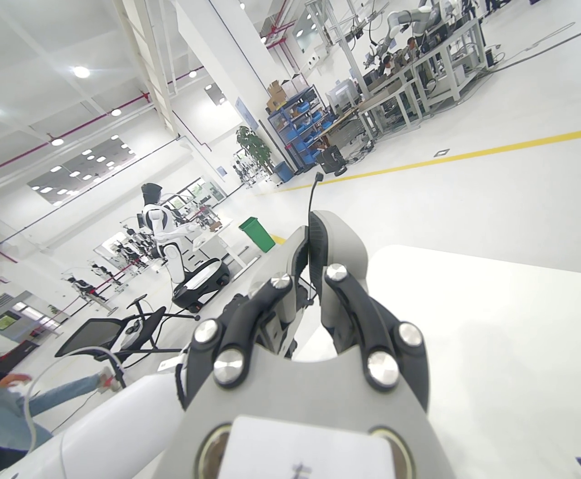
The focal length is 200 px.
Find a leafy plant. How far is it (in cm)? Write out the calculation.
Location: (247, 139)
Endpoints: (237, 130), (272, 164)
Span in the image = sqrt((272 - 237)**2 + (164 - 130)**2) = 49 px
Physical span ~ 128.5 cm
Depth = focal length * physical span / span in the image = 200 * 128.5 / 49 = 524.5 cm
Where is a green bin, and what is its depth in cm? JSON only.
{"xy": [251, 227], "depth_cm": 258.5}
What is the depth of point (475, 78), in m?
3.202
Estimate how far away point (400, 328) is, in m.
0.069
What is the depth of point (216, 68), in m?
4.479
